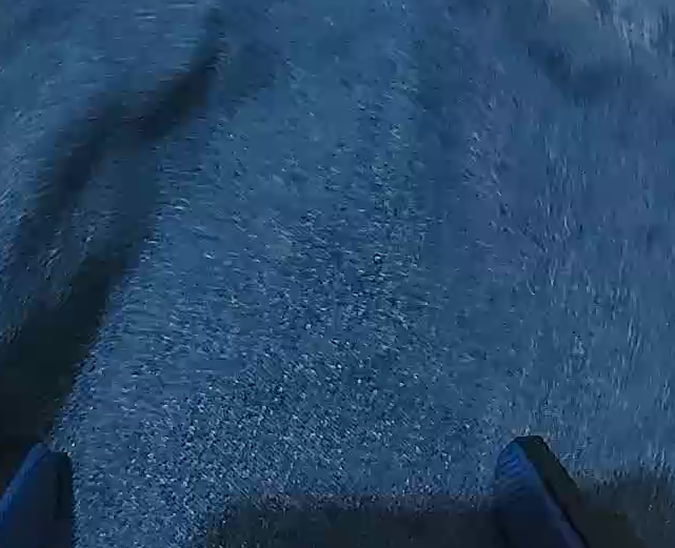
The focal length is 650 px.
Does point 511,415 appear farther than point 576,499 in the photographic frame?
Yes

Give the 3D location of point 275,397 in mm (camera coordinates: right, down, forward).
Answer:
(-11, 22, 116)

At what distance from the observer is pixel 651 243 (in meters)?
0.126

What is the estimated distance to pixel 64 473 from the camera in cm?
10.8

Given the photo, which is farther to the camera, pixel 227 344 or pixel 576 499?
pixel 227 344

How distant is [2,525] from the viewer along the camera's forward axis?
0.081m

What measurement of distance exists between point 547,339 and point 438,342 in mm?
22

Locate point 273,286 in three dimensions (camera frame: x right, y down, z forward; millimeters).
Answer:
(-12, 2, 123)

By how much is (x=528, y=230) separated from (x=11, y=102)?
0.359ft

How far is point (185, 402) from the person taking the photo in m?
0.115

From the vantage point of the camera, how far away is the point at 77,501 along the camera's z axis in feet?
0.351

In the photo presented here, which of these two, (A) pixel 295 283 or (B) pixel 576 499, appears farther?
(A) pixel 295 283

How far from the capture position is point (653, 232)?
0.415 ft

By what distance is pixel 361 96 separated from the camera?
136mm

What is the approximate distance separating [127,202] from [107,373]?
0.034 meters

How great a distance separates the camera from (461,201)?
130 millimetres

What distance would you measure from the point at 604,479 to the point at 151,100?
0.119 metres
